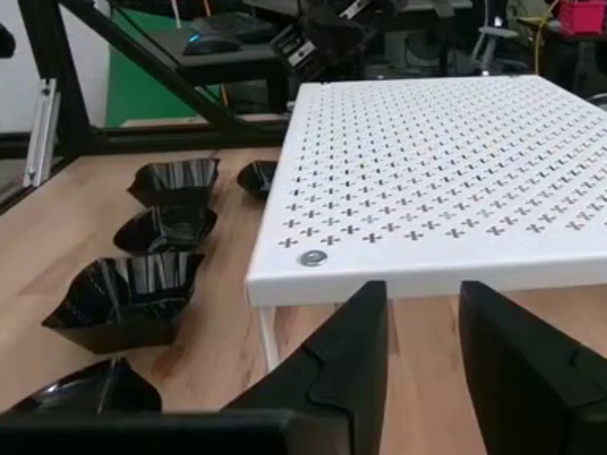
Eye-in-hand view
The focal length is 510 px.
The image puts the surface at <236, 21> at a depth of 1297 mm.
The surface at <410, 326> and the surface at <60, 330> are 229 mm apart.
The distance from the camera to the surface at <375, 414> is 79 mm.
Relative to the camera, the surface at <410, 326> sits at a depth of 361 mm.
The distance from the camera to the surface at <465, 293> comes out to 94 mm.
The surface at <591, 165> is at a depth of 241 mm.
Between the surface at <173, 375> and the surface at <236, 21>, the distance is 1137 mm.
